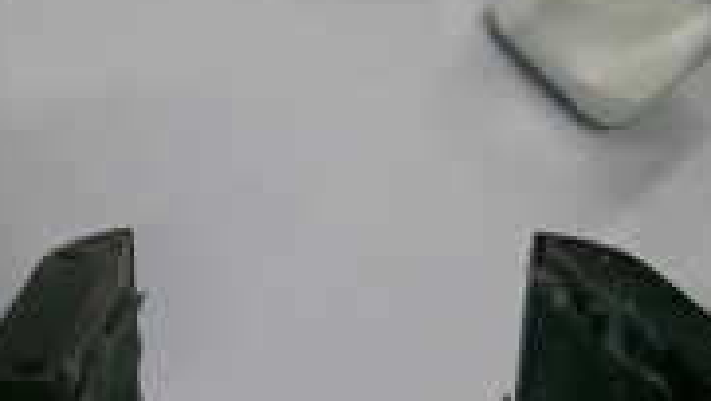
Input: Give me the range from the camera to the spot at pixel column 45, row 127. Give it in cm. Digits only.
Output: 23.0
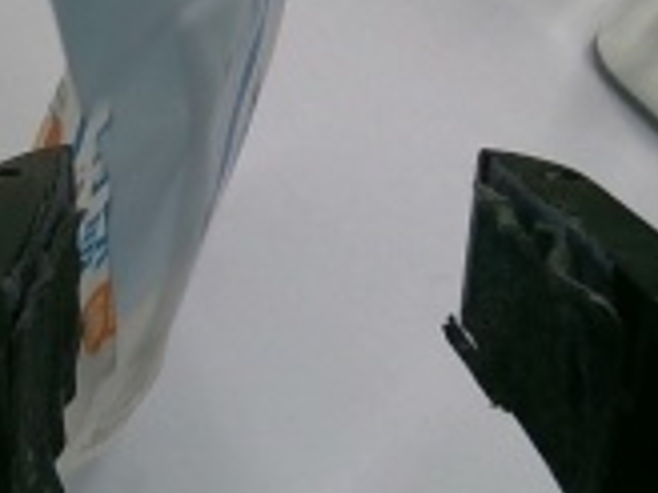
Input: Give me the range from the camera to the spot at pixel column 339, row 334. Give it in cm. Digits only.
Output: 25.5
